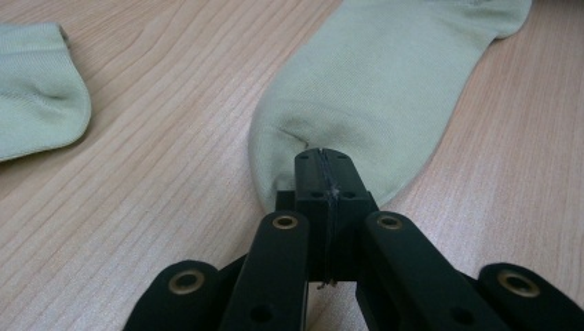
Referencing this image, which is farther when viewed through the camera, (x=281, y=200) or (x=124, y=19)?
(x=124, y=19)

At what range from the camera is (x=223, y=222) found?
0.107m

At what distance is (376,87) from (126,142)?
0.110 meters

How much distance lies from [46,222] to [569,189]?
0.650ft

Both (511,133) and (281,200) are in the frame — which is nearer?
(281,200)

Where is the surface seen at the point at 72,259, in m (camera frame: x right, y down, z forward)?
(-0.073, 0.031, 0.099)

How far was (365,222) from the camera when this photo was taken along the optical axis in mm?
70

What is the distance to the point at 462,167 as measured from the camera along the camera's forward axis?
0.121 metres

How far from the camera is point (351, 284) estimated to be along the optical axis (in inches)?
3.85

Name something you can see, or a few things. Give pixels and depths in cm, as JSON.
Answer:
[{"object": "fabric", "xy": [386, 76], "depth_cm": 14.0}]

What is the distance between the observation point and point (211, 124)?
0.413 ft

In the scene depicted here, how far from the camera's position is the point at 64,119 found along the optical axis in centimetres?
11.9

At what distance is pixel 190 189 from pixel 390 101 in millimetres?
92

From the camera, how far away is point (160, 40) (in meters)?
0.148

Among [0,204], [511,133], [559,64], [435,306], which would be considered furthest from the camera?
[559,64]

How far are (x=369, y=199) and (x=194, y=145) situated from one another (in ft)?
0.248

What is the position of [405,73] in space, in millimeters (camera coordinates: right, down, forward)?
(53, -43, 140)

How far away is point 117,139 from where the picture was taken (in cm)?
12.0
